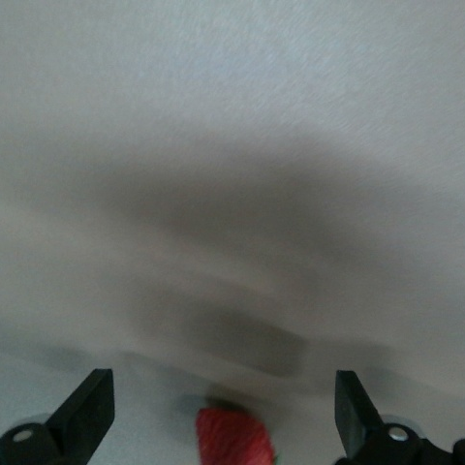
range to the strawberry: 6.2 in
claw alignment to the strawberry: 0.1 in to the right, 0.9 in down
